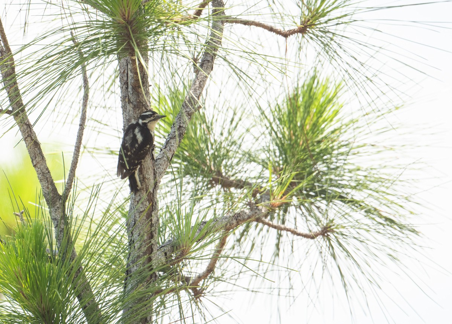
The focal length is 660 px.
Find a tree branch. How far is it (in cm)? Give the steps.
Pixel: (80, 124)
Opposite edges: (67, 199), (72, 32)
Apparent size = √((72 − 67)² + (199 − 32)²) = 167 px
Physical size ≈ 27.0 cm
Distance = focal length × physical size ÷ apparent size = 660 × 27.0 ÷ 167 = 106.7 cm
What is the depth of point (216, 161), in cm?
152.8
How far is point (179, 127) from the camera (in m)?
1.223
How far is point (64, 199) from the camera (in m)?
1.046
